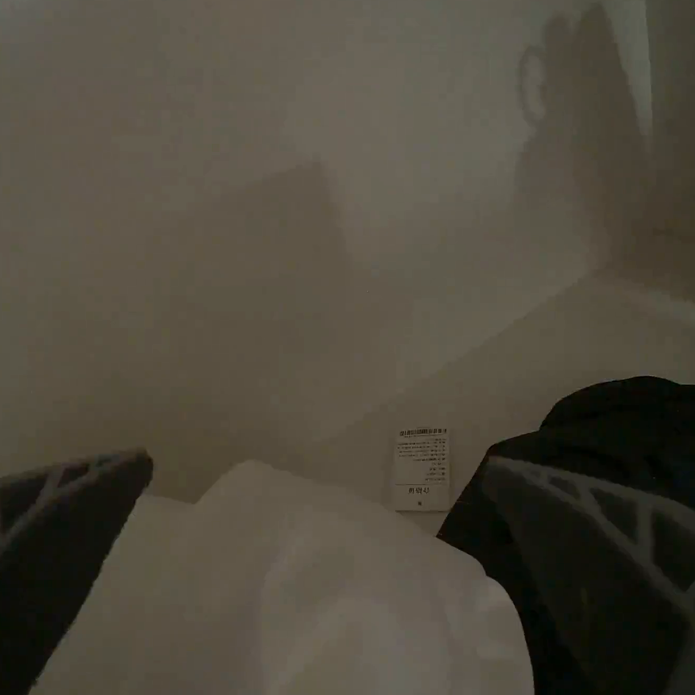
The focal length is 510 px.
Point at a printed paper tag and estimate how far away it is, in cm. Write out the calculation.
Location: (421, 469)
Endpoints: (391, 470), (449, 468)
Size in pixels = √((449 - 391)² + (470 - 468)²) = 58 px
True size ≈ 5.2 cm
Distance = focal length × true size / size in pixels = 510 × 5.2 / 58 = 45.7 cm
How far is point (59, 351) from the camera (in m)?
0.366
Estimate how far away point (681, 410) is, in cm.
37.9
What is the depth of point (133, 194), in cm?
35.7
